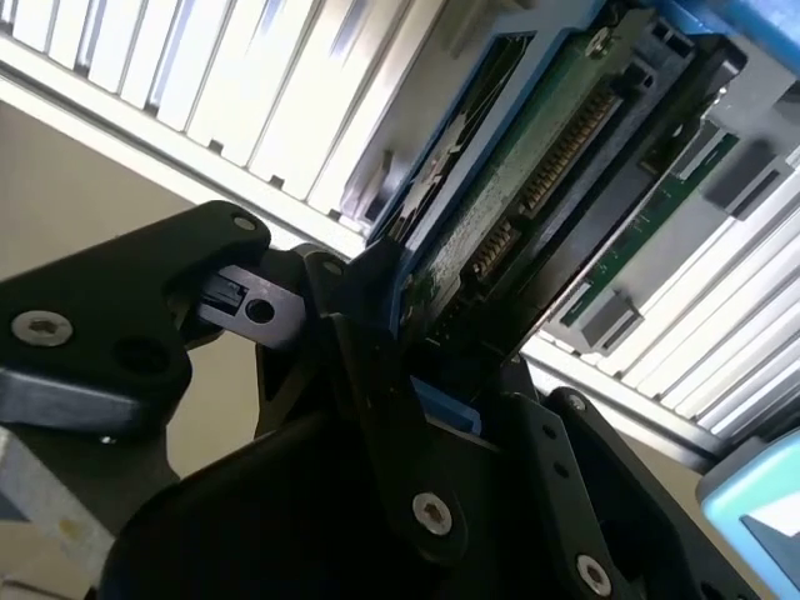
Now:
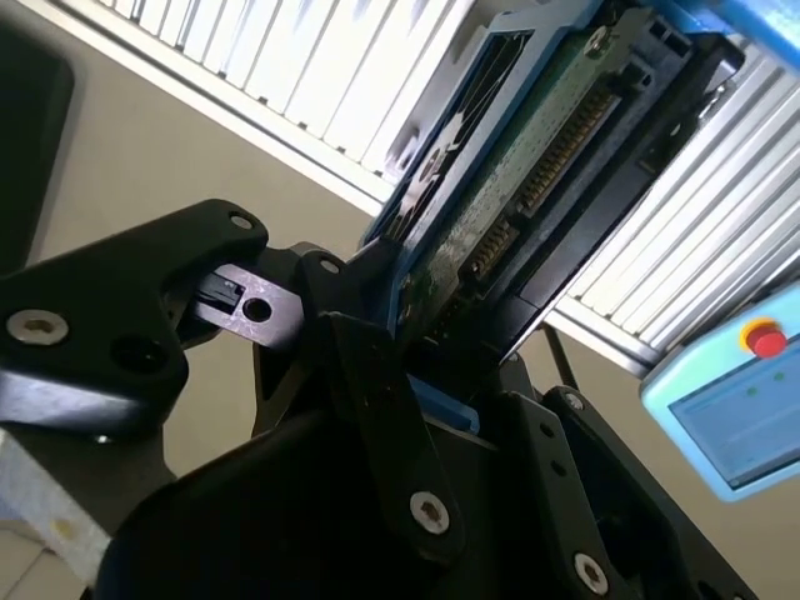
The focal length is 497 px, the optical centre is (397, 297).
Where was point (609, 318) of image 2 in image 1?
[658, 400]
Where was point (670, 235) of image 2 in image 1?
[753, 296]
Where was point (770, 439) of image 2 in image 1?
out of view
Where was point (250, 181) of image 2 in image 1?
hidden
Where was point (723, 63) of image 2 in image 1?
moved
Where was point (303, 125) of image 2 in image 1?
[218, 149]
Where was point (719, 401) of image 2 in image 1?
out of view
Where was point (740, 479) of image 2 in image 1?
out of view
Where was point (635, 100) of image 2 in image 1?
moved
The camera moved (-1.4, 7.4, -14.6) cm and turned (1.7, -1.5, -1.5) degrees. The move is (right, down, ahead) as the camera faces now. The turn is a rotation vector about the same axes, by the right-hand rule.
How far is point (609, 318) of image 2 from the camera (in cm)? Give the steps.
In image 1: (658, 400)
Lens distortion: small
With the camera's turn undone = (658, 400) rotated by (-1.7, 1.5, 1.5) degrees = (674, 424)
Disparity in y = 424 - 318 = 106 px
Pixels from centre = 424 - 297 = 127 px
Depth = (focal length * move down - pixels from centre * move ahead) / disparity = (497 * 7.4 - 127 * (-14.6)) / 106 = (3677.8 - (-1854.2)) / 106 = 5532 / 106 = 52.2 cm
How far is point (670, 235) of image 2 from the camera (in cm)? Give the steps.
In image 1: (753, 296)
Lens distortion: small
With the camera's turn undone = (753, 296) rotated by (-1.7, 1.5, 1.5) degrees = (773, 321)
Disparity in x = 773 - 670 = 103 px
Pixels from centre = 773 - 397 = 376 px
Depth = (focal length * move right - pixels from centre * move ahead) / disparity = (497 * (-1.4) - 376 * (-14.6)) / 103 = (-695.8 - (-5489.6)) / 103 = 4793.8 / 103 = 46.5 cm
